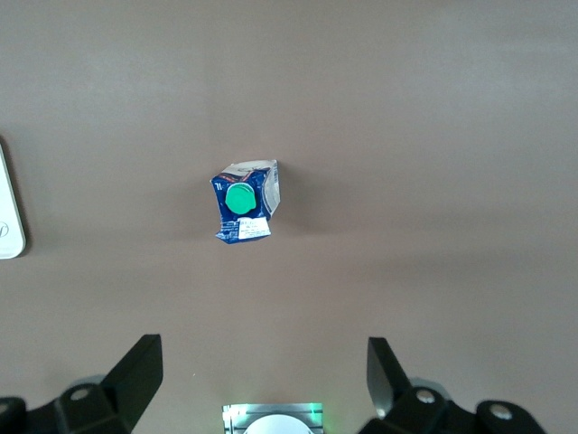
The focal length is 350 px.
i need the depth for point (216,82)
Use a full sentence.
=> Point (216,82) is at a depth of 53.7 cm.
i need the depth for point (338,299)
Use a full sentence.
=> Point (338,299) is at a depth of 62.5 cm.
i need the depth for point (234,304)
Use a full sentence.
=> Point (234,304) is at a depth of 62.7 cm.
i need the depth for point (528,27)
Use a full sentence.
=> Point (528,27) is at a depth of 51.9 cm.
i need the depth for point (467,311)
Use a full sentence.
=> Point (467,311) is at a depth of 63.0 cm.
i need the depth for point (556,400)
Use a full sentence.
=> Point (556,400) is at a depth of 67.6 cm.
